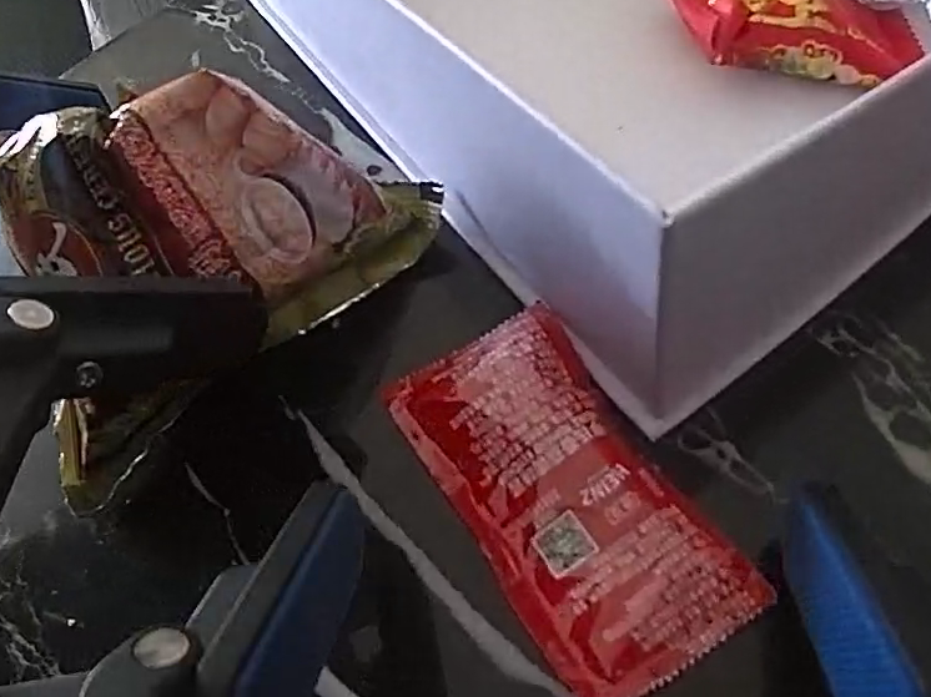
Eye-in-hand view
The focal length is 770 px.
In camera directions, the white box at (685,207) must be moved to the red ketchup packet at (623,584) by 0.6 centimeters to the left, 6.0 centimeters down and 2.4 centimeters forward.
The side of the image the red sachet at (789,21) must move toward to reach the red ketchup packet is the left.
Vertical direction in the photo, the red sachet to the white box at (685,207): down.
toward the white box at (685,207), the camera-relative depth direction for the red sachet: closer
